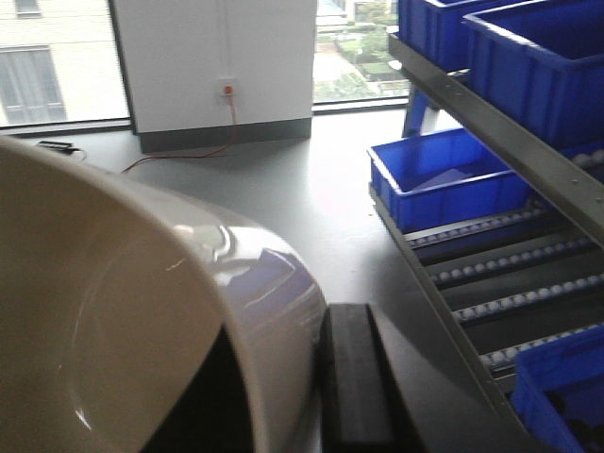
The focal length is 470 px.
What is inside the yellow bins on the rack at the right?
The bins are blue, not yellow.
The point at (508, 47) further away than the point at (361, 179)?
no
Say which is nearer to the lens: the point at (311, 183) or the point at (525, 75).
point at (525, 75)
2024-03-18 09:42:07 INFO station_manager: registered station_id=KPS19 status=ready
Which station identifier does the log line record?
The log line records the station identifier KPS19.
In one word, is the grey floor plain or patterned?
Plain
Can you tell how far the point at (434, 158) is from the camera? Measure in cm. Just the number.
191
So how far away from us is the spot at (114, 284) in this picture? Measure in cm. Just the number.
17
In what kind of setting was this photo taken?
It was taken indoors, in a room with a grey floor, large windows and a rack holding bins.
